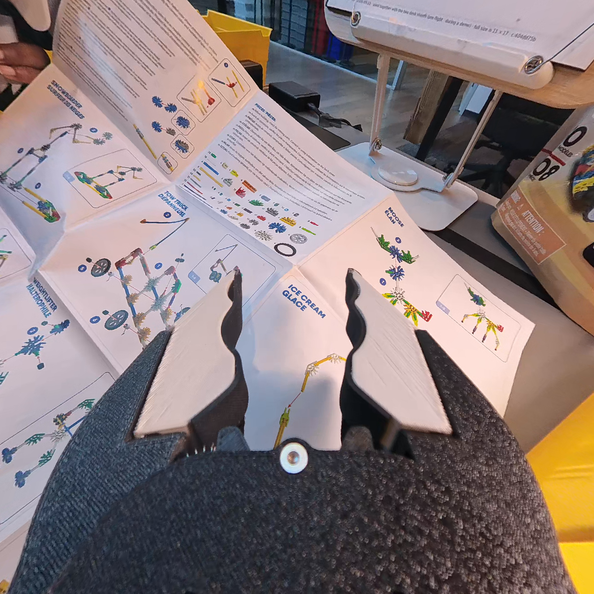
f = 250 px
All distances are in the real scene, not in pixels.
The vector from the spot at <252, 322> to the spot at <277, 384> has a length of 0.048 m.
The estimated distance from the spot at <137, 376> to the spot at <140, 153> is 0.304 m.
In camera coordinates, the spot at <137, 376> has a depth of 0.073 m.
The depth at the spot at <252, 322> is 0.185 m.
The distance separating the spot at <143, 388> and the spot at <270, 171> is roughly 0.265 m.
